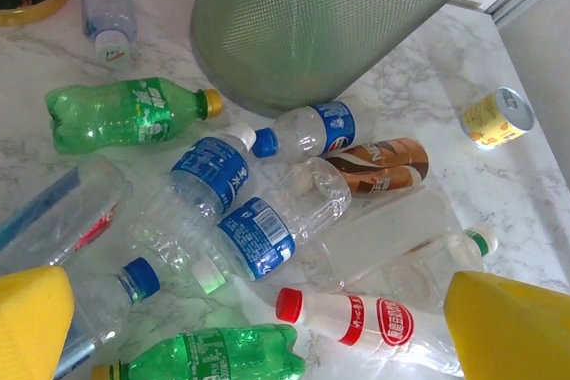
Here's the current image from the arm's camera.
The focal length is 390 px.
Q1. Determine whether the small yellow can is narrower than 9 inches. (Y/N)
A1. Y

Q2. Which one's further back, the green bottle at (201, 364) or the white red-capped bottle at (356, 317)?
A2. white red-capped bottle

